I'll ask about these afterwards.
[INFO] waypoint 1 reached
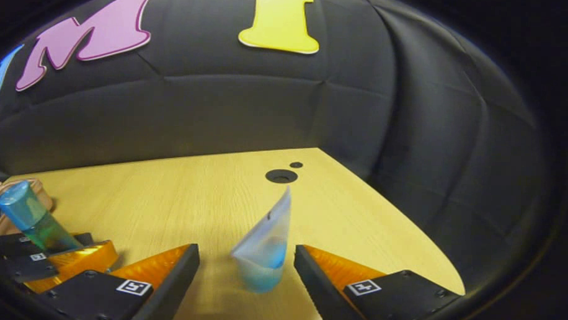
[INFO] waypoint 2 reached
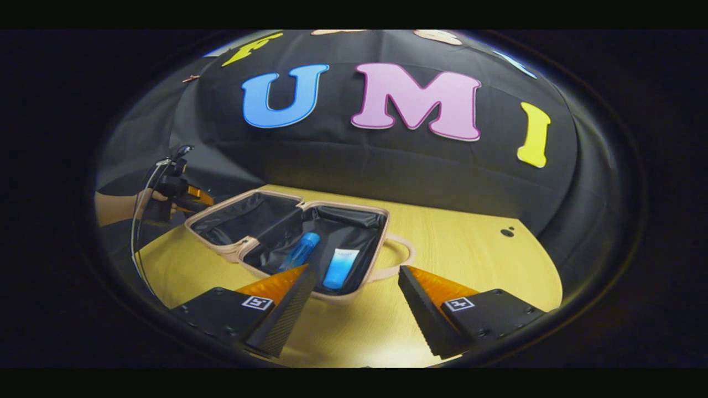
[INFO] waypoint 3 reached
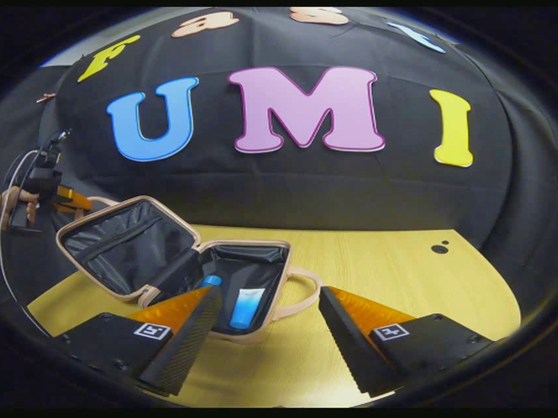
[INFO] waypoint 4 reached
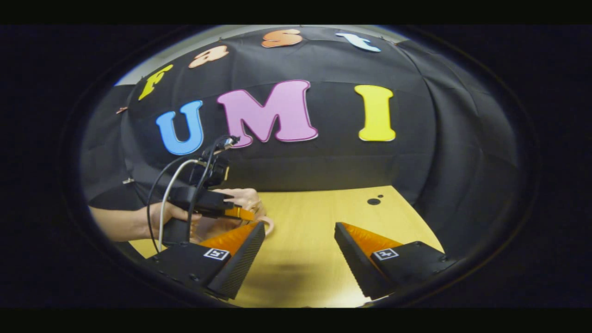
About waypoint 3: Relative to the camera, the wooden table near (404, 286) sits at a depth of 0.336 m.
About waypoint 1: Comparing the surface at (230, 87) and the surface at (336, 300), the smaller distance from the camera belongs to the surface at (336, 300).
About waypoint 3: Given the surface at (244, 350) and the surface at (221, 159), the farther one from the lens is the surface at (221, 159).
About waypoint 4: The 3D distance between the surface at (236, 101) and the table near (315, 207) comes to 0.542 m.
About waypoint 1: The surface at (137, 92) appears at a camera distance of 0.265 m.
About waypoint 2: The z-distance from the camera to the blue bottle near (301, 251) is 0.317 m.
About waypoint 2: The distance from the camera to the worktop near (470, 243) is 0.399 m.
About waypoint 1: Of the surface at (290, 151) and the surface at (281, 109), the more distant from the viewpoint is the surface at (290, 151).
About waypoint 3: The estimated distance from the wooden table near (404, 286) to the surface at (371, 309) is 0.349 m.
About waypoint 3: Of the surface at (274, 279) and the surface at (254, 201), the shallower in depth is the surface at (274, 279).
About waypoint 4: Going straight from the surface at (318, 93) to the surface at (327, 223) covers 0.487 m.
